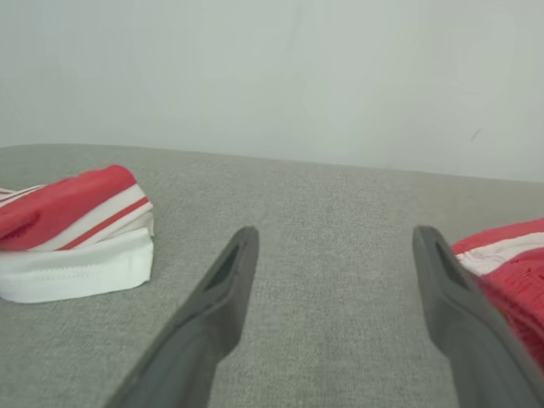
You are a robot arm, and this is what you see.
Prompt: I need to know: is the point at (74, 314) over 10 cm from the camera? Write 1 for yes and 0 for no.
Response: 1

Prompt: Please compute the straight-line distance between the point at (315, 394) and the point at (462, 82). Roughly is fine.
Response: Straight line: 49 cm.

Prompt: I want to know how far the point at (74, 314) is from the point at (340, 234). Roughly is fine.
Response: Best guess: 17 cm.

Prompt: Quick check: how far is the point at (22, 19) from the point at (408, 321)? Roughly is fine.
Response: They're about 59 cm apart.

